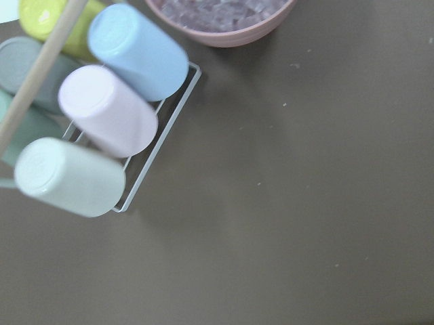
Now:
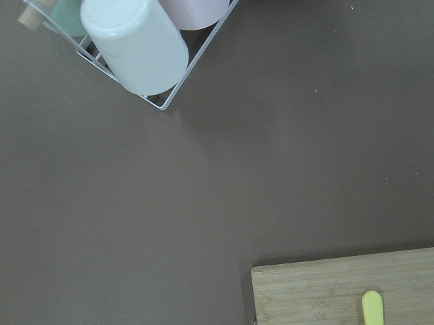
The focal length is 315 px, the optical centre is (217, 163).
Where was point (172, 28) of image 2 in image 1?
[98, 169]
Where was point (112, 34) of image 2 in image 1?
[37, 193]
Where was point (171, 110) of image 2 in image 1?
[131, 210]
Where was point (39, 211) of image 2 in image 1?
[24, 310]
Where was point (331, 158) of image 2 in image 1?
[278, 249]
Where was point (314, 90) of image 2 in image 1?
[257, 184]
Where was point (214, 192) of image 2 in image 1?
[172, 287]
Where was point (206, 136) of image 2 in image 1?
[162, 234]
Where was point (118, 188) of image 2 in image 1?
[88, 287]
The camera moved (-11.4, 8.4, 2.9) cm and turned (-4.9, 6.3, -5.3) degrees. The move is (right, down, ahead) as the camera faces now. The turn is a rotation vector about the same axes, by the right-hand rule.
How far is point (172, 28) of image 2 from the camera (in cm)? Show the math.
Same point in image 1: (98, 169)
Lens distortion: small
Without the rotation = (98, 169) rotated by (4.9, -6.3, 5.3) degrees = (57, 128)
Parallax in x = 57 - 172 = -115 px
Pixels from centre = 57 - 217 = -160 px
Depth = (focal length · move right - pixels from centre · move ahead) / parallax = (315 · (-11.4) - (-160) · 2.9) / (-115) = (-3591 - (-464)) / (-115) = -3127 / (-115) = 27.2 cm
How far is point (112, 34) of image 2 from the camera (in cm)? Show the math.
Same point in image 1: (37, 193)
Lens distortion: small
Without the rotation = (37, 193) rotated by (4.9, -6.3, 5.3) degrees = (-13, 148)
Parallax in x = -13 - 112 = -125 px
Pixels from centre = -13 - 217 = -230 px
Depth = (focal length · move right - pixels from centre · move ahead) / parallax = (315 · (-11.4) - (-230) · 2.9) / (-125) = (-3591 - (-667)) / (-125) = -2924 / (-125) = 23.4 cm
